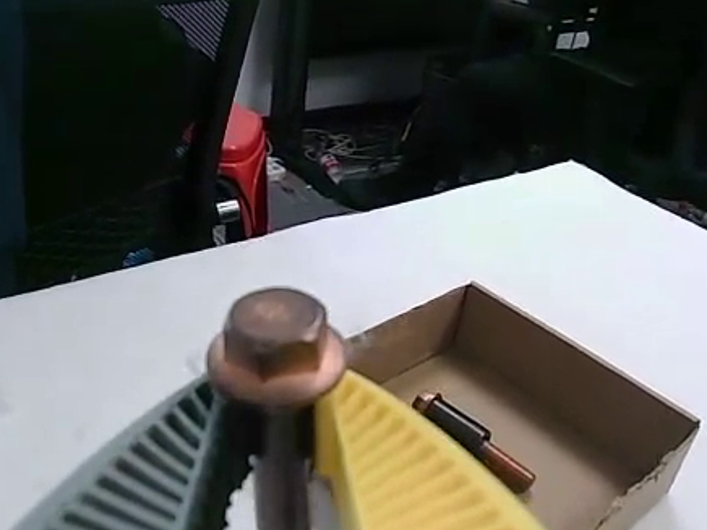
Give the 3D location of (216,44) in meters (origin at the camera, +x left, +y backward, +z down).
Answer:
(0.159, -0.832, -0.256)

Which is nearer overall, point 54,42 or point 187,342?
point 187,342

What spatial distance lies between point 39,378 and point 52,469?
8.1 centimetres

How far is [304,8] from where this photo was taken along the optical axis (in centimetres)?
246.9

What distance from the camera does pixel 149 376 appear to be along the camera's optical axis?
0.50m

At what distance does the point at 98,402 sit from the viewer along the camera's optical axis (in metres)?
0.48

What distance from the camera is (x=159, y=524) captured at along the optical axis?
86mm

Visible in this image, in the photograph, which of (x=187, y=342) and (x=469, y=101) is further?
(x=469, y=101)

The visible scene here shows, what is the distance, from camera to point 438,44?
3.00 m

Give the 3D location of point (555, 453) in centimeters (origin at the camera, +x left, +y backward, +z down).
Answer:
(-13.4, -50.4, 12.5)

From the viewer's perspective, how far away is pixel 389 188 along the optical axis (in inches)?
94.79

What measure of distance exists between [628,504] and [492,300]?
168mm

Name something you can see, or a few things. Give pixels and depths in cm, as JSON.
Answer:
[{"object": "box", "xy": [610, 478], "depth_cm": 49.0}]

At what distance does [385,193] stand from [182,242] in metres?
1.43

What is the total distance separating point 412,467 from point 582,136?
188.0cm

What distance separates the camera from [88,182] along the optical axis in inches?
33.18

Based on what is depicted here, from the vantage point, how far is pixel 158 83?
0.81 m
